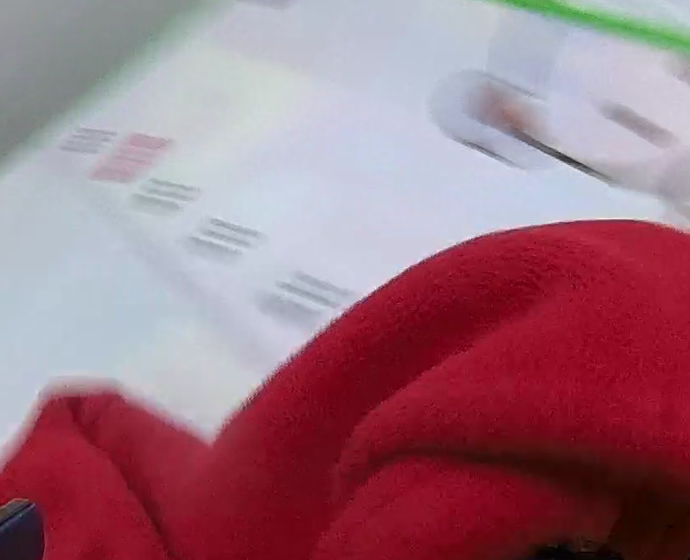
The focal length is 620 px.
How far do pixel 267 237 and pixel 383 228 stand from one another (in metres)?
0.070

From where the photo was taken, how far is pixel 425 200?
0.319m

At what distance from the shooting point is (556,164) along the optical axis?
0.298 meters

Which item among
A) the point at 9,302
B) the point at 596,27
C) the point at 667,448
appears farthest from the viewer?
the point at 9,302

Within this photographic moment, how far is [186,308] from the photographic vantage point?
0.335 m

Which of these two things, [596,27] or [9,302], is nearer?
[596,27]

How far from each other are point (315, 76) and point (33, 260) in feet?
0.913

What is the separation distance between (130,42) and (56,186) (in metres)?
0.257

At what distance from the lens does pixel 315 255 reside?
0.319m

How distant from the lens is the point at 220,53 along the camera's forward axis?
0.533 m

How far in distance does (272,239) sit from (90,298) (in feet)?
0.475

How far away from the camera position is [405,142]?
1.175ft

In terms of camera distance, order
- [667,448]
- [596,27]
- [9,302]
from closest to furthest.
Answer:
1. [667,448]
2. [596,27]
3. [9,302]

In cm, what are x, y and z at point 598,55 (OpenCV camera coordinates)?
(14.0, -12.4, 30.4)

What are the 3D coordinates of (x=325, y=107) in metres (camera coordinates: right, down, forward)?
(-0.011, -0.118, 0.414)

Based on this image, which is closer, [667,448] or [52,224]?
[667,448]

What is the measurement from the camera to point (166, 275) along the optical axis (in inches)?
14.56

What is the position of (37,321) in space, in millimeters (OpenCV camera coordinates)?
(-219, 26, 406)

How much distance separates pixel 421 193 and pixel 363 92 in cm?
11.6

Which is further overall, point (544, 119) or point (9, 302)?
point (9, 302)

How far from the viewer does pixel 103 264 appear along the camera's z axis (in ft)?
1.369

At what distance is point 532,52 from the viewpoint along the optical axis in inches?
13.22

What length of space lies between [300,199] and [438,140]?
8.7 centimetres
